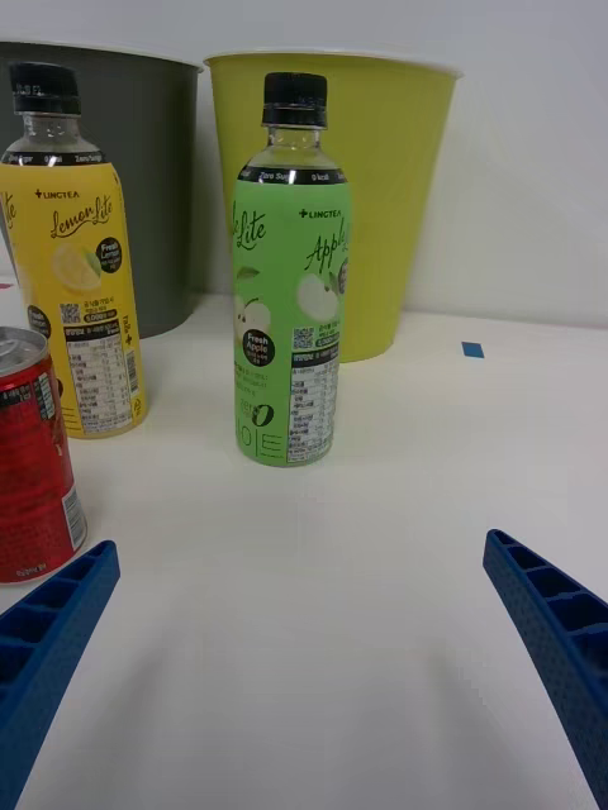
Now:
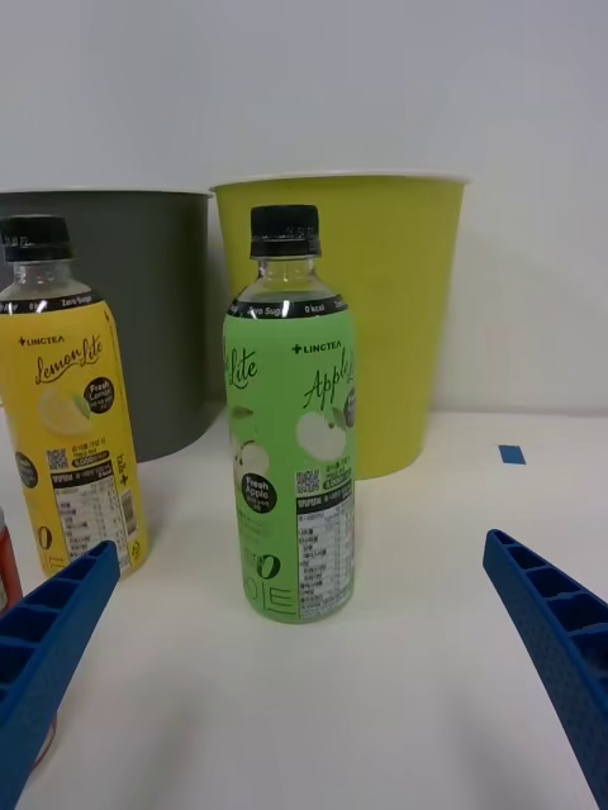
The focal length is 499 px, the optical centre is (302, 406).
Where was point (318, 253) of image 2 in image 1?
[324, 126]
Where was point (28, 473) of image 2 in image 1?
[41, 326]
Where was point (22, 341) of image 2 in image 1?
[38, 193]
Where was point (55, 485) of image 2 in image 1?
[67, 338]
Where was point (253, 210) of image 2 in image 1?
[268, 76]
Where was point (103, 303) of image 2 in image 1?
[110, 165]
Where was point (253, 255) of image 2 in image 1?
[265, 121]
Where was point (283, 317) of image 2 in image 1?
[290, 183]
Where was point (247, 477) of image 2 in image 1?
[249, 333]
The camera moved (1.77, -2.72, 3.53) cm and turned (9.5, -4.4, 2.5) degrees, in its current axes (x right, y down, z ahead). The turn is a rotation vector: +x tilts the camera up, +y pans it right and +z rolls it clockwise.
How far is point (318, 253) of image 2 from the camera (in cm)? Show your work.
Match in image 1: (324, 126)
Lens distortion: small
Corrected for the turn = (324, 126) rotated by (-9.5, 4.4, -2.5) degrees = (350, 224)
Shift in x = 350 - 318 = 32 px
Pixels from centre = 350 - 302 = 48 px
Depth = (focal length * move right - pixels from centre * move ahead) / shift = (499 * 1.77 - 48 * 3.53) / 32 = (883.23 - 169.44) / 32 = 713.79 / 32 = 22.3 cm
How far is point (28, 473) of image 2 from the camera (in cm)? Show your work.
Match in image 1: (41, 326)
Lens distortion: small
Corrected for the turn = (41, 326) rotated by (-9.5, 4.4, -2.5) degrees = (89, 421)
Shift in x = 89 - 28 = 61 px
Pixels from centre = 89 - 302 = -213 px
Depth = (focal length * move right - pixels from centre * move ahead) / shift = (499 * 1.77 - (-213) * 3.53) / 61 = (883.23 - (-751.89)) / 61 = 1635.12 / 61 = 26.8 cm
